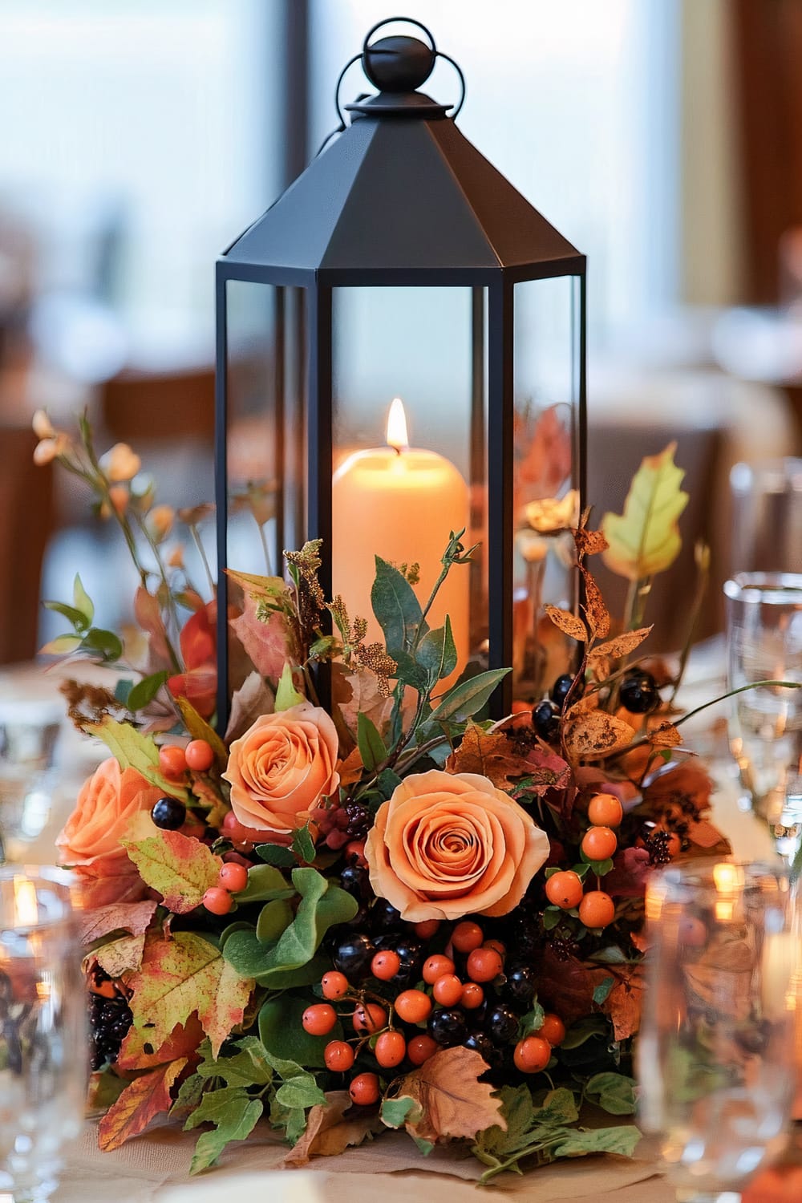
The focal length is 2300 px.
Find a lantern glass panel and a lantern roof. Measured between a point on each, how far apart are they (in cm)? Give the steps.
Lantern glass panel: pixel (544, 475), depth ~ 126.7 cm
Lantern roof: pixel (403, 197), depth ~ 118.9 cm
Gap across the image ~ 16.0 cm
Depth gap = 126.7 - 118.9 = 7.8 cm
Straight-line distance = sqrt(gap across the image**2 + depth gap**2) = sqrt(16.0**2 + 7.8**2) = 17.8 cm
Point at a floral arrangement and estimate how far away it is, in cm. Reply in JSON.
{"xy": [372, 853], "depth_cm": 107.4}
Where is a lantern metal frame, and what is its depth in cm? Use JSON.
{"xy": [398, 254], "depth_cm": 116.3}
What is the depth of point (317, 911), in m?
1.075
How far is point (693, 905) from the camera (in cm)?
95.8
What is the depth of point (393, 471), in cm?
120.4
